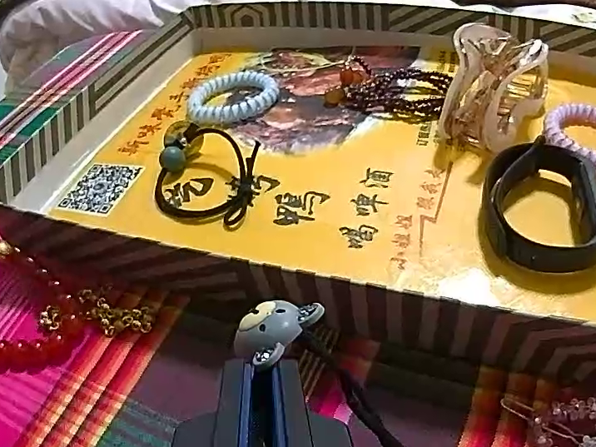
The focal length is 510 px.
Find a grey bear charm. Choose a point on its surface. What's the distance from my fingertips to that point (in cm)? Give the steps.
Where the fingertips would meet: at (259, 388), depth ≈ 12.9 cm
Grey bear charm: at (270, 325), depth ≈ 12.4 cm
Forward = object depth − fingertip depth = 12.4 − 12.9 = -0.5 cm
Right of the fingertips ≈ 0.3 cm
Down from the fingertips ≈ -1.7 cm
Straight-line distance = √(forward² + right² + down²) = √((-0.5)² + 0.3² + (-1.7)²) = 1.8 cm
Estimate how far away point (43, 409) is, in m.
0.175
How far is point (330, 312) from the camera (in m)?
0.166
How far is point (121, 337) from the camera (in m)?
0.194
